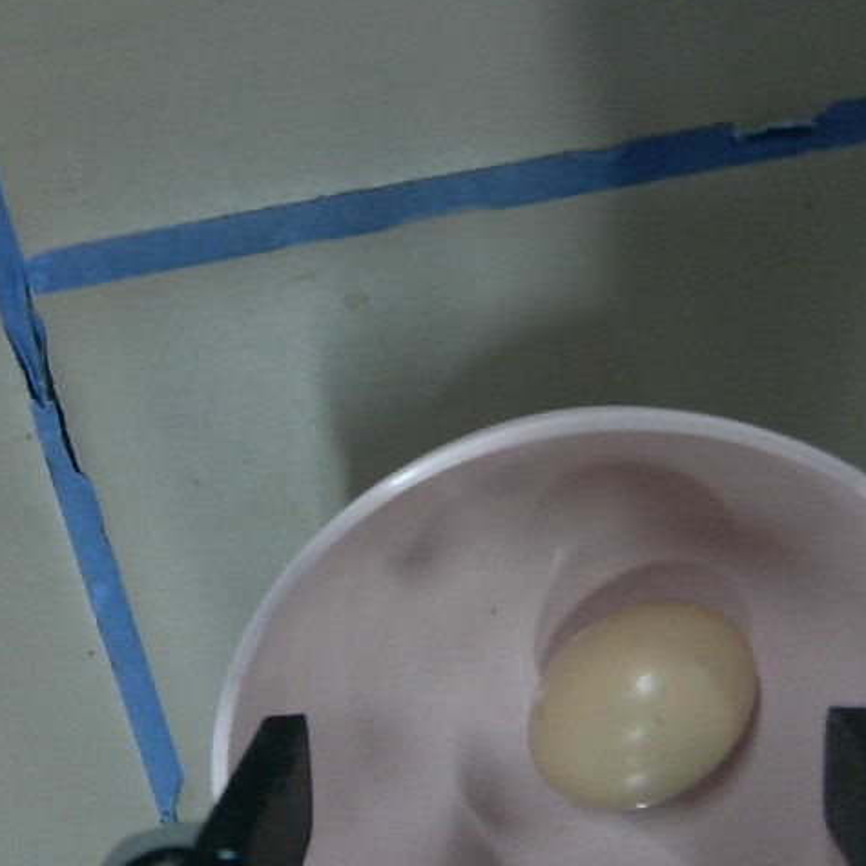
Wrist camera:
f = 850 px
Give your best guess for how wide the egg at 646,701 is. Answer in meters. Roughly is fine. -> 0.06 m
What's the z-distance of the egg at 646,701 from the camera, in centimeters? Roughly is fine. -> 19 cm
